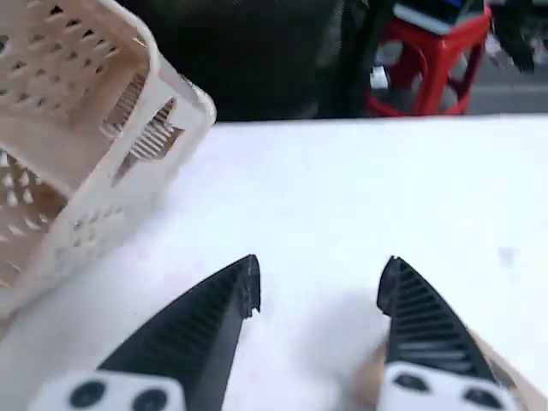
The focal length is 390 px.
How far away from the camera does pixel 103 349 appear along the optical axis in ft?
0.844

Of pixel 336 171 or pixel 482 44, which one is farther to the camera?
pixel 482 44

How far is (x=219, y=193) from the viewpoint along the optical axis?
13.29 inches

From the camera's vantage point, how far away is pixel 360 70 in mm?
603

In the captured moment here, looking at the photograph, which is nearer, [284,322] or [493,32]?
[284,322]

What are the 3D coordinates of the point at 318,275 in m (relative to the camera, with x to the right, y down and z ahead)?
(0.028, 0.051, 0.285)

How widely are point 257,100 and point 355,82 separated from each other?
0.161 metres

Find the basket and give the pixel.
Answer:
[77, 154]

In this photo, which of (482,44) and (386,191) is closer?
(386,191)

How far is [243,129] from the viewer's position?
1.272 feet

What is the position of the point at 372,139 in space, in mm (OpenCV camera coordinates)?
(87, -63, 371)

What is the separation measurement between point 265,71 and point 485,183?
357 millimetres

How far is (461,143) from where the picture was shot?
0.362 m

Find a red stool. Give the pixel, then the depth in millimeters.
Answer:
(429, 60), 1042 millimeters

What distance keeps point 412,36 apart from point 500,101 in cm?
55.4

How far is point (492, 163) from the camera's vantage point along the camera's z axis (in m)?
0.345

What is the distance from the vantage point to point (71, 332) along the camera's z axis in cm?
26.5

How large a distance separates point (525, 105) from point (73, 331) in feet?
5.075

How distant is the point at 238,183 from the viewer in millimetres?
343
